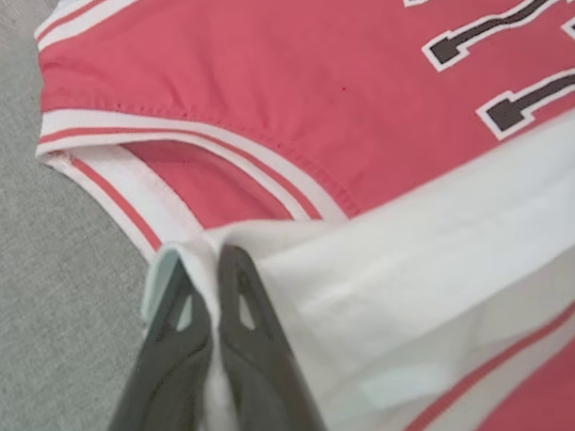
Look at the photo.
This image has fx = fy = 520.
### How far into the scene is pixel (32, 64), counting from the camera, in mm? Leave out the unit.
226

### For this image, determine the depth of pixel (496, 137). Give it in mm. Leave out the unit.
168

### please estimate depth for pixel (48, 402)
Give it in mm. Leave out the unit.
150

### Camera distance of pixel (76, 269), in mm? Leave out the unit.
169

### Which of pixel (369, 184) or pixel (78, 3) is the shorter distance from the camera?
pixel (369, 184)

### is the camera less than 400mm away from pixel (310, 147)
Write 1 for yes and 0 for no.
1

